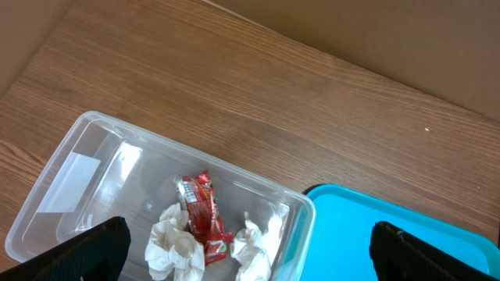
Does aligning the hand with the red wrapper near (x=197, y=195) involve moving right? Return a boolean.
False
Tell me how far into the scene the red wrapper sits, measured from the camera. Roughly is fine.
360 millimeters
